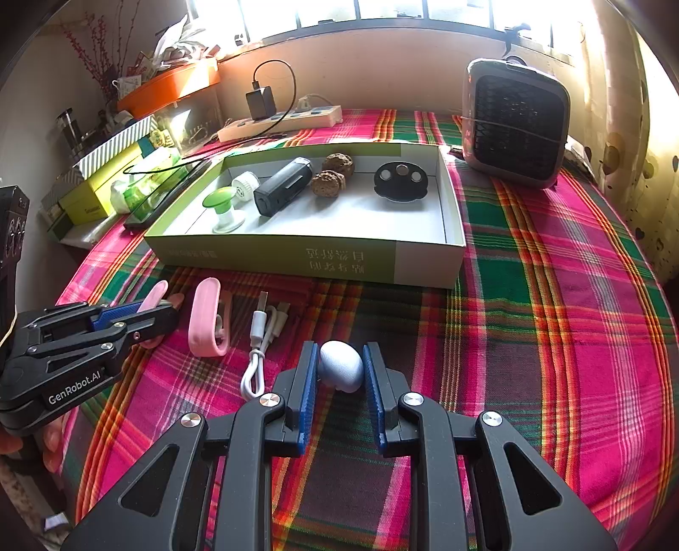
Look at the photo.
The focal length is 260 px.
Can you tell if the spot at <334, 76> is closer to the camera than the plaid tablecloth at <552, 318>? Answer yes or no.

No.

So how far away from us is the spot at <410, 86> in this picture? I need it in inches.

16.3 inches.

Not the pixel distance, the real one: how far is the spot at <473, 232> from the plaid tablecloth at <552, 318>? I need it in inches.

3.5 inches.

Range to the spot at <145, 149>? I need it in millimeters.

463 millimeters.

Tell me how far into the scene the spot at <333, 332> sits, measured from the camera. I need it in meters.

0.142 meters.

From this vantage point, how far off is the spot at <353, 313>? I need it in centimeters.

14.9 centimeters.

